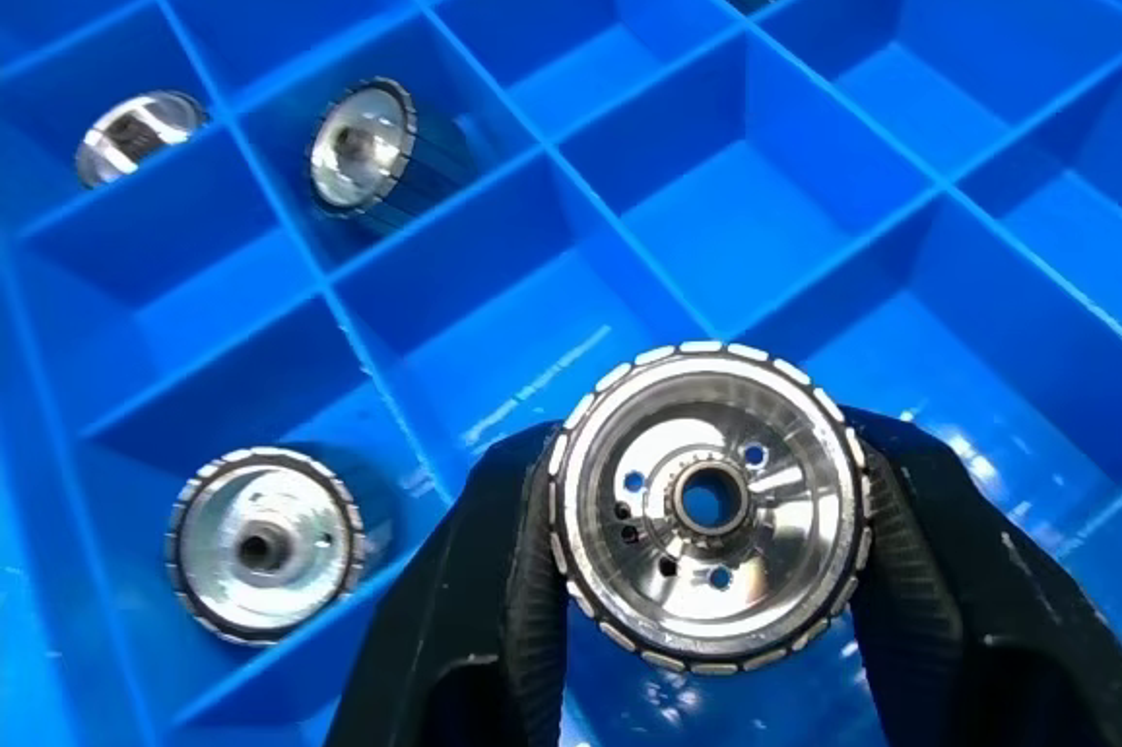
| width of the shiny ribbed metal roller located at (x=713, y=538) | 0.036 m |
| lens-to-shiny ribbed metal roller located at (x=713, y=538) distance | 0.090 m |
